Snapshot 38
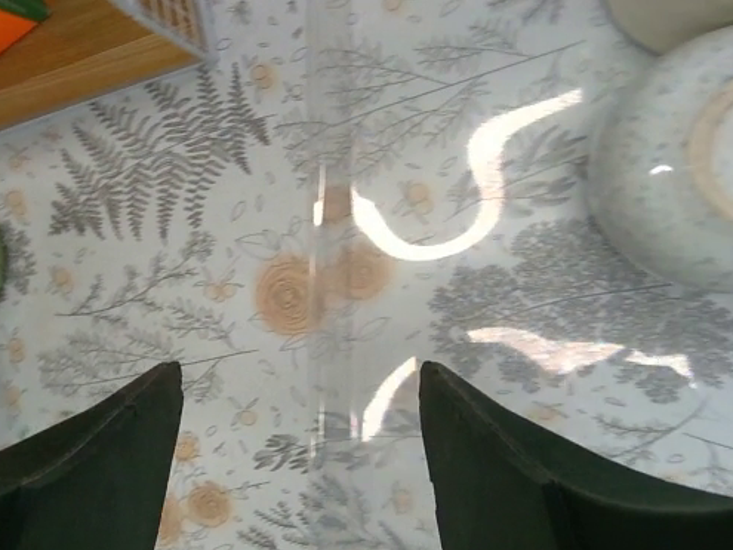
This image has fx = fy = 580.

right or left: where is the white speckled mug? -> right
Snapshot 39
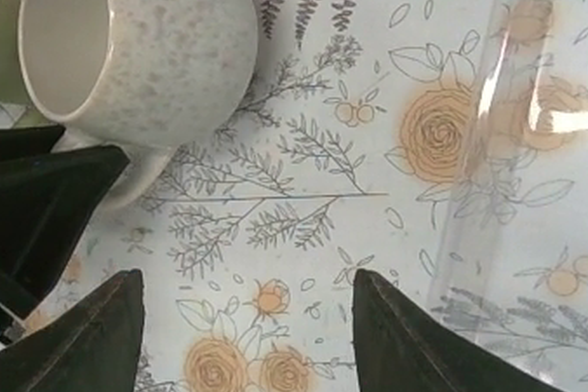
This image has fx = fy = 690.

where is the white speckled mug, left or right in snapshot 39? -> left
